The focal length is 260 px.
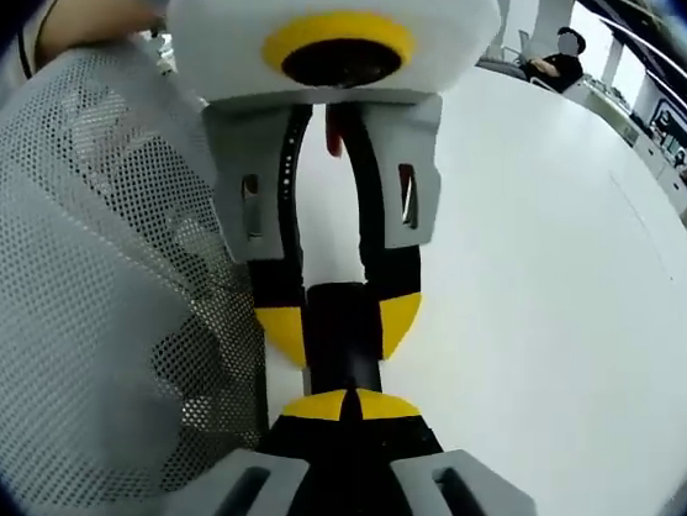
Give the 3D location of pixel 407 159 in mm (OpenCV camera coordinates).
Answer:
(24, -38, 92)

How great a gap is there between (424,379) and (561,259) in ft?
0.57

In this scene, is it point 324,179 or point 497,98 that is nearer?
point 324,179

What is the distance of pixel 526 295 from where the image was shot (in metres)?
0.16

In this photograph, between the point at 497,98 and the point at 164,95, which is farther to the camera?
the point at 497,98

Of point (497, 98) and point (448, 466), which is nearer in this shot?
point (448, 466)

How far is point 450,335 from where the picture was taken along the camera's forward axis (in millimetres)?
151

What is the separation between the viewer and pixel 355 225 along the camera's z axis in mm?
200

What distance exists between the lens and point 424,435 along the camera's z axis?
0.210ft

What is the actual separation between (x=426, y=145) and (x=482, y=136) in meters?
0.27

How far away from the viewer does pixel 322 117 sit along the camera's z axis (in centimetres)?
29.7

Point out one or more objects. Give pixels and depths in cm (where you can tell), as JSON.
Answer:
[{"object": "remote", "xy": [343, 347], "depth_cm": 13.1}, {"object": "person", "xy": [563, 57]}]

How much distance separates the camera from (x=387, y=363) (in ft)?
0.47

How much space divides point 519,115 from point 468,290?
0.40 metres

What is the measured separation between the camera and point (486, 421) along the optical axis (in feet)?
0.39

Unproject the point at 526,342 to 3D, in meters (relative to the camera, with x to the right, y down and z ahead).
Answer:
(0.129, 0.058, 0.143)

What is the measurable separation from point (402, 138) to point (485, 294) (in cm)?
13.0

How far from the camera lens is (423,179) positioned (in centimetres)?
9.6
